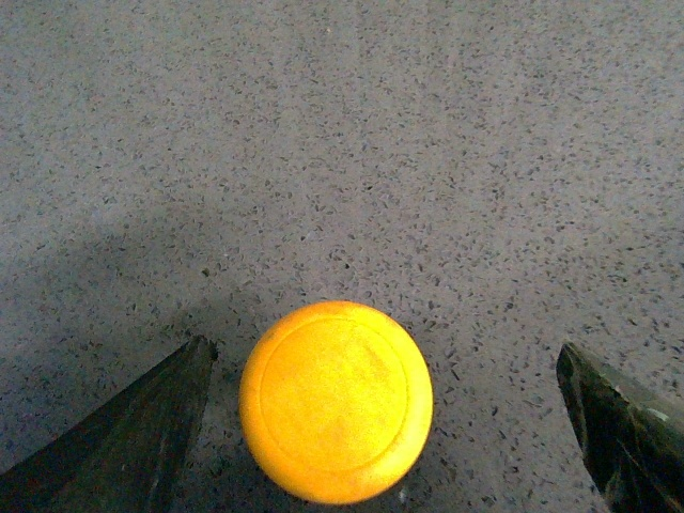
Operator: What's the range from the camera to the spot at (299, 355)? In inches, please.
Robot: Approximately 3 in
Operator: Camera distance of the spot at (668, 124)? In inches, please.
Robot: Approximately 8 in
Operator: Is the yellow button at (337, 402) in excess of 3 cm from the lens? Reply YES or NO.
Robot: YES
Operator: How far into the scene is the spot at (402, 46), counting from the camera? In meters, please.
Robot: Approximately 0.24 m
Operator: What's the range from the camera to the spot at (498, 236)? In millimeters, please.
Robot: Approximately 173 mm
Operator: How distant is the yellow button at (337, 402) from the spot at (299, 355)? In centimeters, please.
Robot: Approximately 1 cm
